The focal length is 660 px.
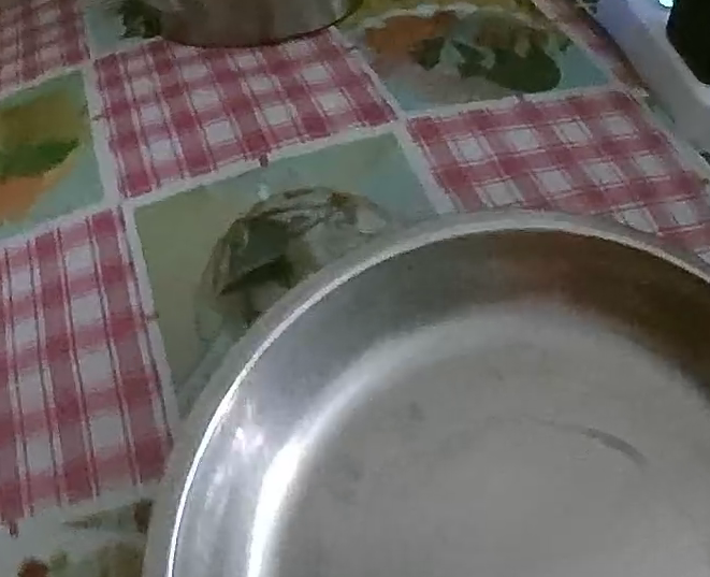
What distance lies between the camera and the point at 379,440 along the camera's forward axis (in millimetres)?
200

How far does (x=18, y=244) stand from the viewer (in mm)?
253

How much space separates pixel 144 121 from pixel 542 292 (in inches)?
7.38

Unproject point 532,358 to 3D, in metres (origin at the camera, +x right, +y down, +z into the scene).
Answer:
(0.059, 0.020, 0.216)

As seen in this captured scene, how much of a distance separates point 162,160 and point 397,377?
141 mm

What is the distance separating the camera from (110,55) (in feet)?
1.076

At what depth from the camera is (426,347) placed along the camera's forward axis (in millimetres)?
214

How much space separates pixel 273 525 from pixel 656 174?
21.9cm

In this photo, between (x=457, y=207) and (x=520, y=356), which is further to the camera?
(x=457, y=207)

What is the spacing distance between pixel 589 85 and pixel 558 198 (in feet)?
0.274

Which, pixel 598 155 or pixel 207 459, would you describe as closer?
pixel 207 459

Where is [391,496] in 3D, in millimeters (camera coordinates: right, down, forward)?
(12, 61, 191)

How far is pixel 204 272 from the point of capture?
0.786 feet

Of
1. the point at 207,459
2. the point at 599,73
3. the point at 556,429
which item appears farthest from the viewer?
the point at 599,73

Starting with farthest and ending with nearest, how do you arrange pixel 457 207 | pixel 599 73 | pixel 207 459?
pixel 599 73, pixel 457 207, pixel 207 459

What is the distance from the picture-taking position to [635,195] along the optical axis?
26.1 cm

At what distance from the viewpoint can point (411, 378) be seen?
0.211 m

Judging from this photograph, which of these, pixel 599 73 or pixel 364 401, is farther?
pixel 599 73

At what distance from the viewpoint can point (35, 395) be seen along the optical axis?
0.212m

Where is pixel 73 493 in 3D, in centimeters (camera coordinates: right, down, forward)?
(-9.1, 6.5, 19.2)

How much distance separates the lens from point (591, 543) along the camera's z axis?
184 mm

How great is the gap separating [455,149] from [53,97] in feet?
0.651

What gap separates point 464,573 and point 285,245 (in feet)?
0.431
